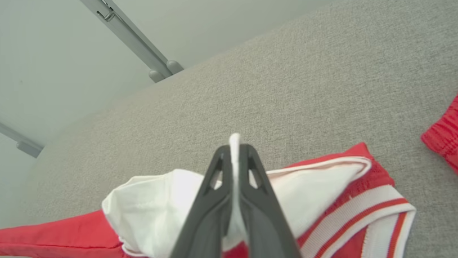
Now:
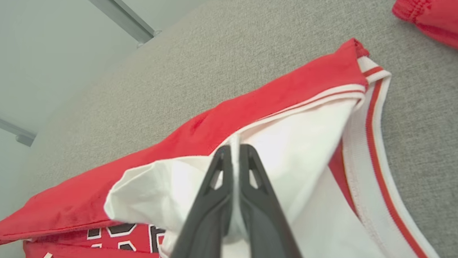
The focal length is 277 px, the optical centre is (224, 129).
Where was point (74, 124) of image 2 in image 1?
[79, 157]
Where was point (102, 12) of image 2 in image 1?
[118, 40]
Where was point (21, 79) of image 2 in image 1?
[31, 92]
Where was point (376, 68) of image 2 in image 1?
[400, 198]
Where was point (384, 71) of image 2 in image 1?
[408, 203]
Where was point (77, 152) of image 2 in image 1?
[79, 193]
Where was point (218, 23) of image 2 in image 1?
[235, 88]
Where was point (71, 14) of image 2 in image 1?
[87, 38]
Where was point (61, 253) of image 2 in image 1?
out of view
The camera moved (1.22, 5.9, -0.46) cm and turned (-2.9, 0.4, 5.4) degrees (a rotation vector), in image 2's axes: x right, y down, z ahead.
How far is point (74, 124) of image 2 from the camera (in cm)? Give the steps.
Same point in image 1: (79, 157)
Lens distortion: small
Without the rotation = (79, 157) rotated by (2.9, -0.4, -5.4) degrees = (80, 157)
Parallax in y = 157 − 124 = 33 px
Pixels from centre = 157 − 129 = 28 px
Depth = (focal length × move down − pixels from centre × move ahead) / parallax = (277 × 5.9 − 28 × (-0.46)) / 33 = (1634.3 − (-12.88)) / 33 = 1647.18 / 33 = 49.9 cm
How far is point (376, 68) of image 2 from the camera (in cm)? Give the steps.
Same point in image 1: (400, 198)
Lens distortion: small
Without the rotation = (400, 198) rotated by (2.9, -0.4, -5.4) degrees = (401, 167)
Parallax in y = 167 − 68 = 99 px
Pixels from centre = 167 − 129 = 38 px
Depth = (focal length × move down − pixels from centre × move ahead) / parallax = (277 × 5.9 − 38 × (-0.46)) / 99 = (1634.3 − (-17.48)) / 99 = 1651.78 / 99 = 16.7 cm
